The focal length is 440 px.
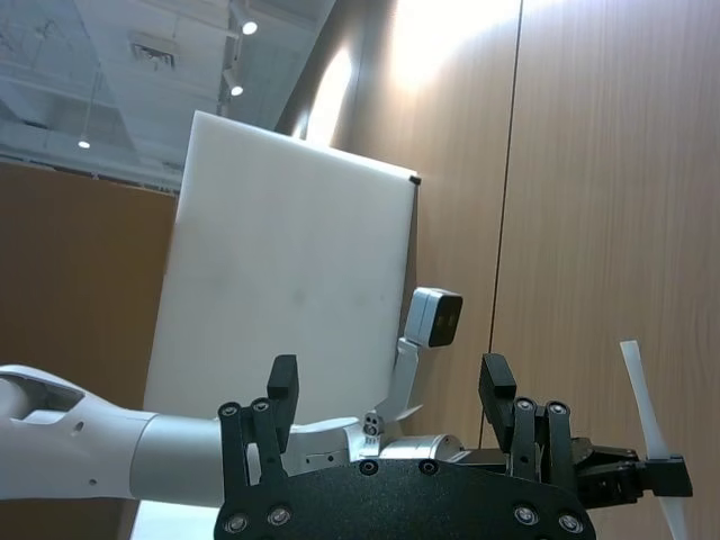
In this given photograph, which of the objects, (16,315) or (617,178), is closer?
(617,178)

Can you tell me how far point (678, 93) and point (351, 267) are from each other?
71.7 cm

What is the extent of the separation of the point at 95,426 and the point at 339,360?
28.01 inches

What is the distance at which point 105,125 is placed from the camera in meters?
4.556

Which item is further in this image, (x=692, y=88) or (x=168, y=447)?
(x=692, y=88)

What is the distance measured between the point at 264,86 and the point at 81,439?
13.890 feet

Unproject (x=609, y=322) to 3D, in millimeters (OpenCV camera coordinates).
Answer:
(304, 65, 541)

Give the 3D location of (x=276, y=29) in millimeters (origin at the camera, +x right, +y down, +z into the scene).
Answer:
(-676, -1891, 3453)

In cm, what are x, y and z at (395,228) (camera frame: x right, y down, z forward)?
(8.4, -10.4, 112.2)

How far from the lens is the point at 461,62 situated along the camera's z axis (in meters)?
1.025

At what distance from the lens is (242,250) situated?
38.16 inches

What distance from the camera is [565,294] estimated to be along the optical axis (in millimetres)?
616

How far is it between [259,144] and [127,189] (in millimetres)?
291

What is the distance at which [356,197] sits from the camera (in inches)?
42.69

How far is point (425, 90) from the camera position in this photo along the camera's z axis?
1.199 m

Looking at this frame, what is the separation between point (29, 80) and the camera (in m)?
3.834

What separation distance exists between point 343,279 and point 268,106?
3.838m

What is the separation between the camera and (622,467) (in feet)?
0.805

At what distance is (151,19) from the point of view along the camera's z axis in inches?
129.62

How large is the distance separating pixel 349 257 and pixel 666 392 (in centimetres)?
72.1

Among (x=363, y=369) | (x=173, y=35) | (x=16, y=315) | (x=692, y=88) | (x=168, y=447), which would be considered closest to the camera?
(x=168, y=447)

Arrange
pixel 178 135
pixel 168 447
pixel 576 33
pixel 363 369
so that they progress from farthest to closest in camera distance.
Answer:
pixel 178 135
pixel 363 369
pixel 576 33
pixel 168 447

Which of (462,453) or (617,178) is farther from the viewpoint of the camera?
(617,178)
